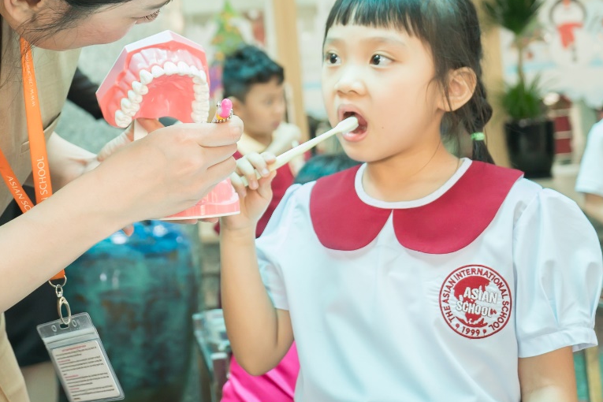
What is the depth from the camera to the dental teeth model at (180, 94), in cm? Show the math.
Edge pixels: (142, 39), (184, 220)
Actual span across the view ≈ 26.5 cm
Span in pixels = √((184 − 142)² + (220 − 39)²) = 186 px
Focal length ≈ 840 px
Distance from the camera = focal length × actual span / span in pixels = 840 × 26.5 / 186 = 119.7 cm
